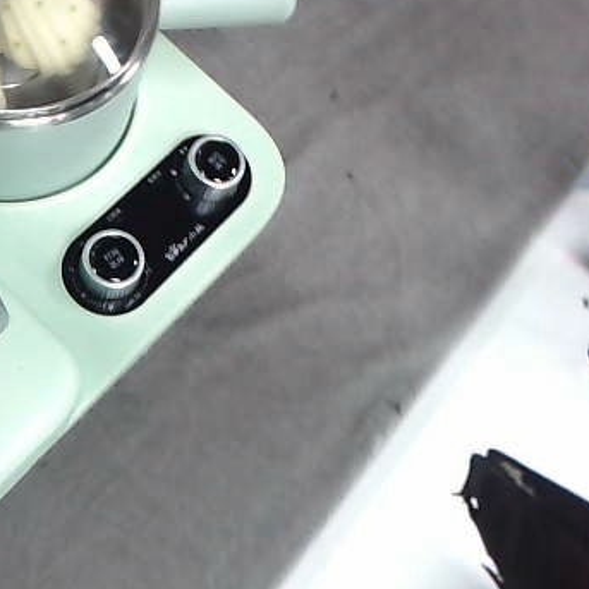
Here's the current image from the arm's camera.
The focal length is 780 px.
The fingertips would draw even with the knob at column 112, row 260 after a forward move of 27.8 centimetres.
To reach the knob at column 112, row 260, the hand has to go left.
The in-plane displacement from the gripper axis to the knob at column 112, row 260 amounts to 4.0 centimetres left and 5.5 centimetres down.
